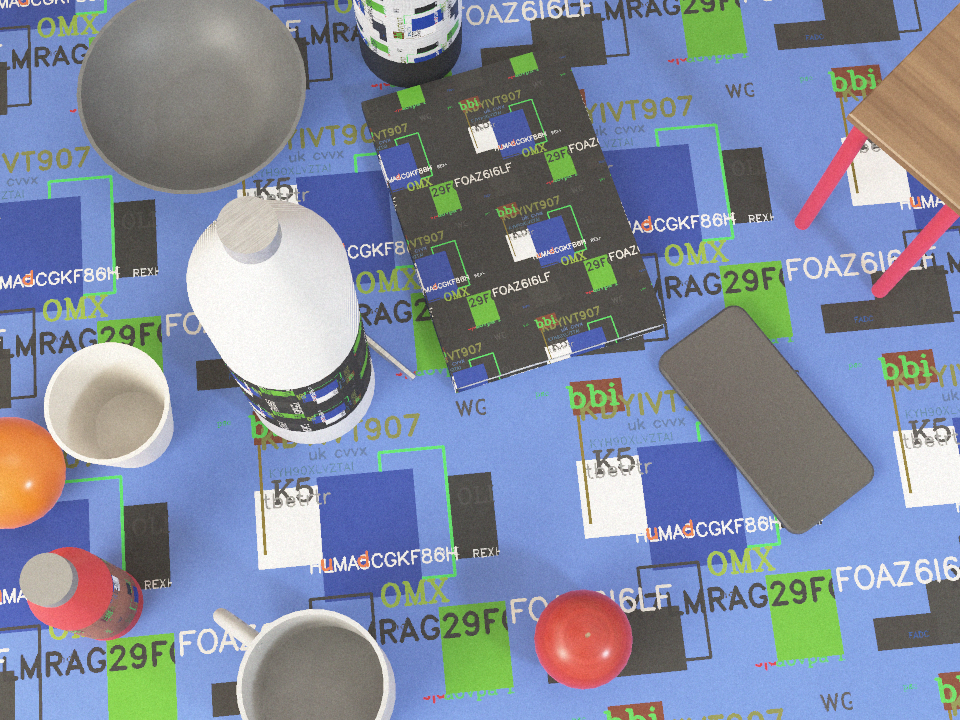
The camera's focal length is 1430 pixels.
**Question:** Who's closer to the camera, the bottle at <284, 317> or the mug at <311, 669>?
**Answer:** The bottle.

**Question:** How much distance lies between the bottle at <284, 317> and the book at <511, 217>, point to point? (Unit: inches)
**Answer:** About 12.2 inches.

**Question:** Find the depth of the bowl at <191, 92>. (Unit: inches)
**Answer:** About 41.4 inches.

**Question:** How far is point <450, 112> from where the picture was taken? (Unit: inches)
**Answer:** About 40.9 inches.

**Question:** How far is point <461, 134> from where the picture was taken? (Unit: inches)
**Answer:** About 40.7 inches.

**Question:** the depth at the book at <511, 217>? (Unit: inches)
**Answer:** About 40.1 inches.

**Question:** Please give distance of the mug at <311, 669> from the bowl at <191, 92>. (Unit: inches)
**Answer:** About 16.8 inches.

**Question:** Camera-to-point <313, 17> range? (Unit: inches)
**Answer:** About 42.2 inches.

